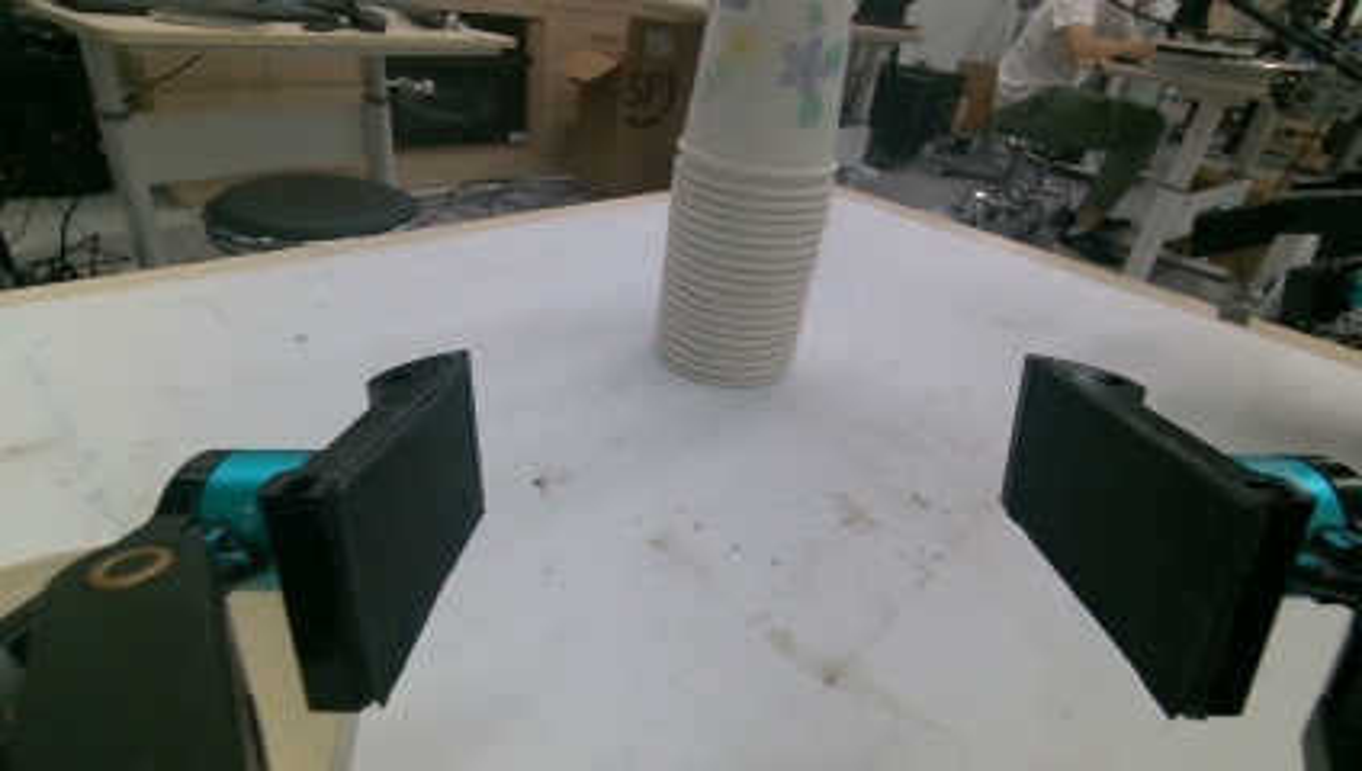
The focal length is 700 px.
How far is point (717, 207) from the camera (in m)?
0.293
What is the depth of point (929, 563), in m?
0.242
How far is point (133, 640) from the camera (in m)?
0.052
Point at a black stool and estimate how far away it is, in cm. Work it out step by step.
Pixel: (290, 210)
Endpoints: (207, 223), (404, 193)
Size in pixels = √((404 - 207)² + (223 - 193)²) = 199 px
Physical size ≈ 29.7 cm
Distance from the camera = focal length · physical size / size in pixels = 700 · 29.7 / 199 = 104.5 cm
